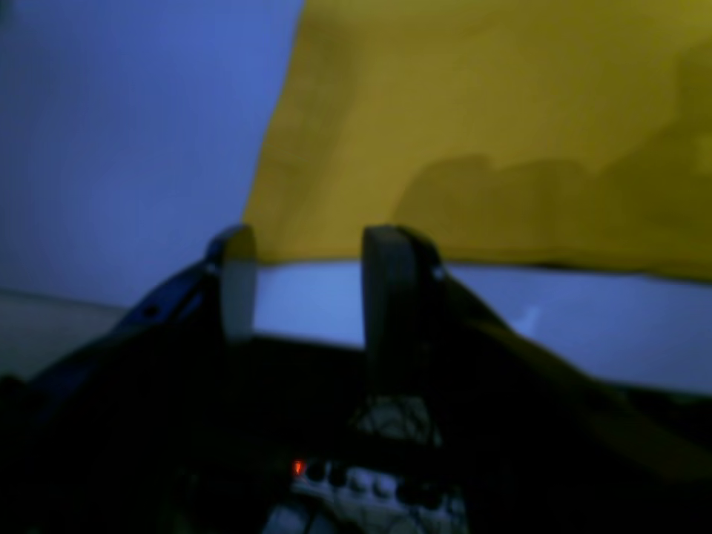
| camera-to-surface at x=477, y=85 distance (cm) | 20.3 |
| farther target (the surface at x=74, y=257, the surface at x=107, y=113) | surface at x=107, y=113 |
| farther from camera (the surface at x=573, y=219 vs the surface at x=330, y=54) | surface at x=330, y=54 |
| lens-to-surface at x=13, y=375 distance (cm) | 17.8 |
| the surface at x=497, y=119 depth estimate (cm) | 19.4 |
